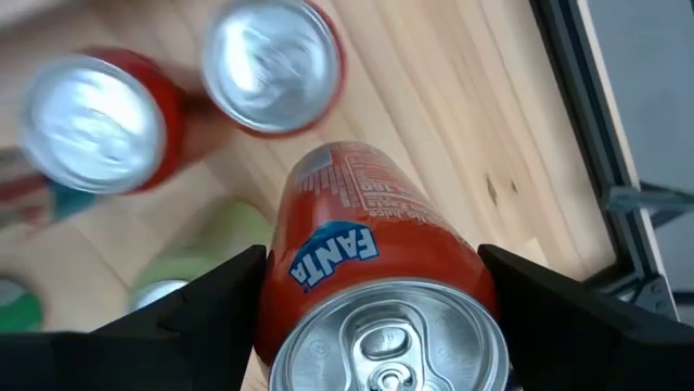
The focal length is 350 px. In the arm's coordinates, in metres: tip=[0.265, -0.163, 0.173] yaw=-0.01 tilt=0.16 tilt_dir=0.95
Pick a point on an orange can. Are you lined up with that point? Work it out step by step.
Orange can: pixel (373, 293)
Going straight down, the gripper lands at: (378, 257)
Gap right in the picture ≈ -0.008 m
Gap up in the picture ≈ 0.008 m, after correcting for the viewing angle (in raw pixels, the point is below the landing spot)
Picture right, in the arm's axes = (cos(yaw), sin(yaw)) = (cos(-0.01), sin(-0.01)) = (1.000, -0.010)
Picture up, in the arm's axes = (-sin(yaw), cos(yaw)) = (0.010, 1.000)
Move = gap right × picture right + gap up × picture up = -0.008 × (1.000, -0.010) + 0.008 × (0.010, 1.000) = (-0.008, 0.008) m
Goal = tip + move = (0.265, -0.163) + (-0.008, 0.008) = (0.257, -0.155) m
Distance to move = √((-0.008)² + 0.008²) = 0.011 m
Lined up (within 0.02 m)? 0.011 < 0.02, so yes
